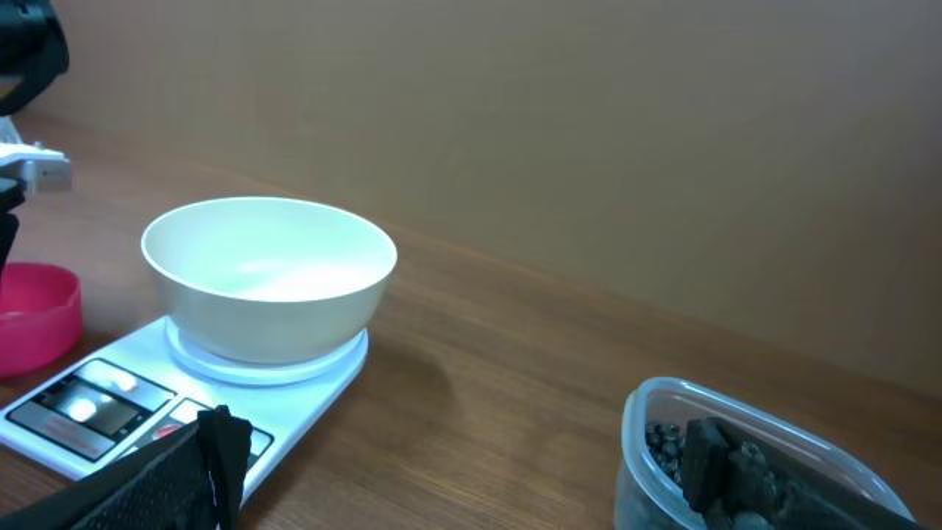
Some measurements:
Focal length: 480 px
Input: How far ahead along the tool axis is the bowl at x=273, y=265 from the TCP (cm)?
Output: 29.3
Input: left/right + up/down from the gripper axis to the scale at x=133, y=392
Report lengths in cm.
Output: left: 20.8 and down: 12.3
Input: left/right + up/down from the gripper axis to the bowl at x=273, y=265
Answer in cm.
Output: left: 16.6 and down: 9.8
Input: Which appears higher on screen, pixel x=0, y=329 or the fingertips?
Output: pixel x=0, y=329
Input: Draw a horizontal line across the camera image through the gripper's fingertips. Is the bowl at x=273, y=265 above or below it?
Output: above
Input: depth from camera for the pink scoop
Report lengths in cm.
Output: 34.5
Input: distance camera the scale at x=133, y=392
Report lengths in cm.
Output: 29.4
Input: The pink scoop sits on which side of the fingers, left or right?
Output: left
